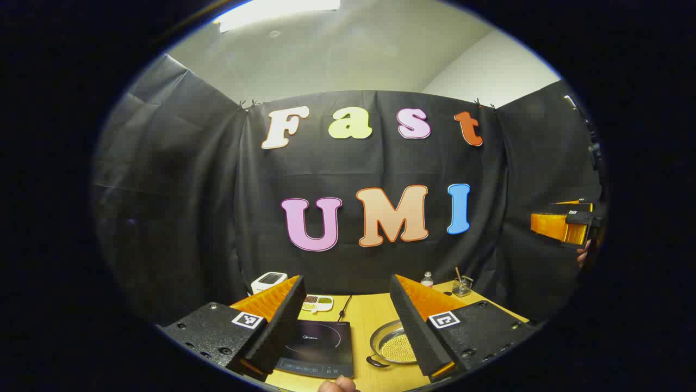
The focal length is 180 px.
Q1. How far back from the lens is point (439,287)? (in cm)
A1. It's 73.7 cm away.

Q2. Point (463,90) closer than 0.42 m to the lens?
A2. no

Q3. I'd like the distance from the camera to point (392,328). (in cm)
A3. I'd say 38.8 cm.

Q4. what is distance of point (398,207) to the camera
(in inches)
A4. The depth is 30.6 in.

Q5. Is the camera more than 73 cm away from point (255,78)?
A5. yes

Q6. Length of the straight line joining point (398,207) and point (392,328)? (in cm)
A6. Somewhere around 57.7 cm.

